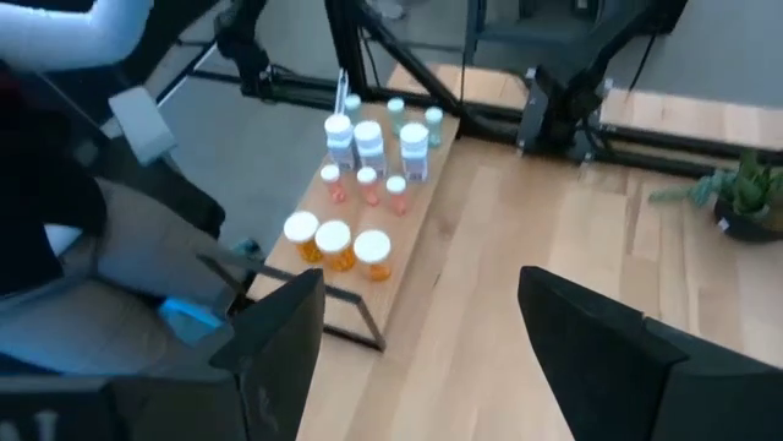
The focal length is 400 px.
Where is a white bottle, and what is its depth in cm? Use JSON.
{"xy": [338, 128], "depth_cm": 59.1}
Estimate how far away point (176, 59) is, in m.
2.645
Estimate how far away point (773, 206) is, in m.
0.482
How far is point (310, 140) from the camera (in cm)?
198.2
